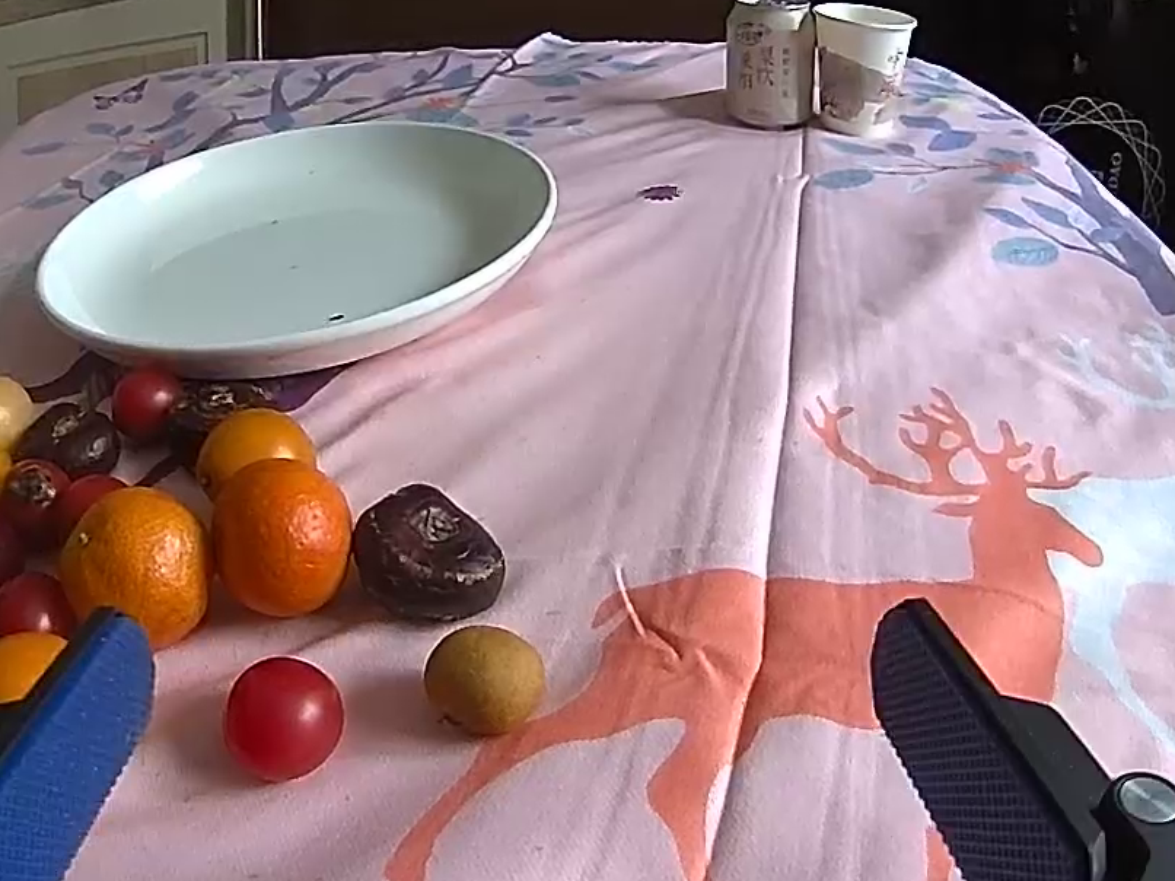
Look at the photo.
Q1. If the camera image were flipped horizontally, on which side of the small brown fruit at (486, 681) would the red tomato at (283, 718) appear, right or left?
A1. right

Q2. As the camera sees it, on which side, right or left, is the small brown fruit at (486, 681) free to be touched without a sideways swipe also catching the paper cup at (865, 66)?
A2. left

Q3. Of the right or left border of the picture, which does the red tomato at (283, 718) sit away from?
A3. right

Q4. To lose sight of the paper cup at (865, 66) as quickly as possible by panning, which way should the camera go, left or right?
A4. left

